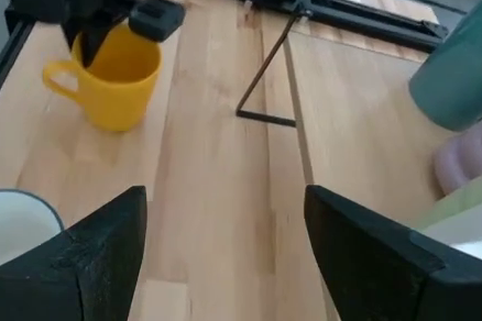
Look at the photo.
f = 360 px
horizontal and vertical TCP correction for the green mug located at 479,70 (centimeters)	right: 22.8, up: 0.4
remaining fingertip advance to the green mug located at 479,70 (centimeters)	20.6
